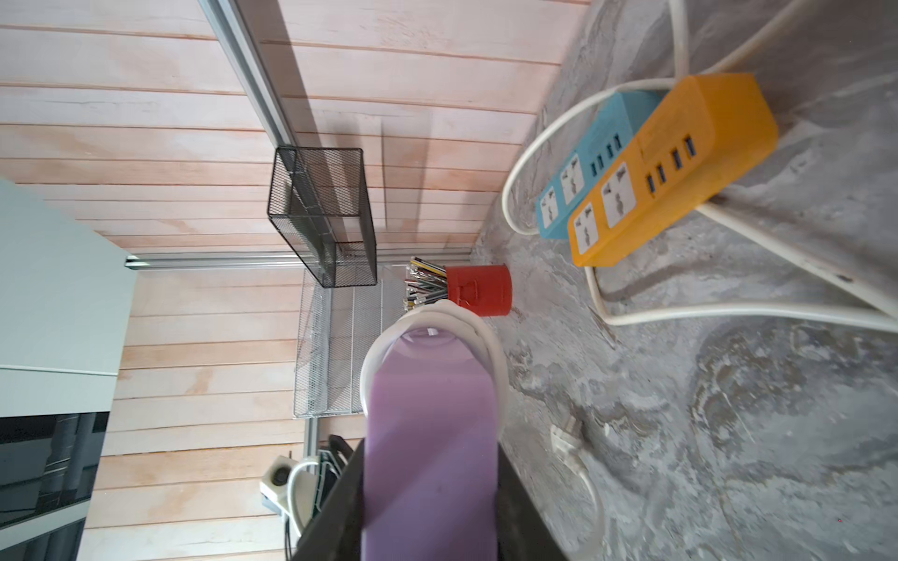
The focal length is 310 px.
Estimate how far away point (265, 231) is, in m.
0.760
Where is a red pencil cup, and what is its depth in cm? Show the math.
Position in the image: (478, 283)
Endpoints: (448, 292), (511, 289)
Span in pixels = √((511 - 448)² + (292 - 289)²) = 63 px
Actual span ≈ 11.3 cm
Depth = focal length × actual span / span in pixels = 310 × 11.3 / 63 = 55.6 cm
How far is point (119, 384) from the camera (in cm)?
79.1
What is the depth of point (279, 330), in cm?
84.1
